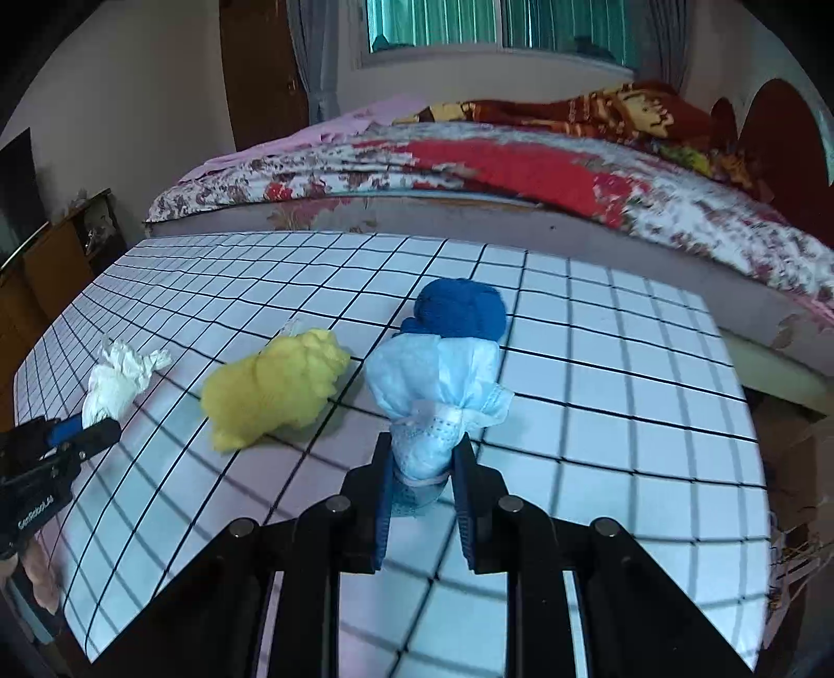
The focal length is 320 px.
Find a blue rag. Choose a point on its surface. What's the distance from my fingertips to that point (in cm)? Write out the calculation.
Where the fingertips would meet: pixel (422, 447), depth ~ 12.9 cm
Blue rag: pixel (462, 307), depth ~ 18.0 cm
Forward = object depth - fingertip depth = 18.0 - 12.9 = 5.1 cm
Right of the fingertips ~ 2.3 cm
Down from the fingertips ~ -6.6 cm
Total distance = sqrt(forward**2 + right**2 + down**2) = sqrt(5.1**2 + 2.3**2 + (-6.6)**2) = 8.7 cm
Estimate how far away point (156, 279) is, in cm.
37.7
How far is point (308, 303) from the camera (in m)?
0.28
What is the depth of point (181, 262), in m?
0.40
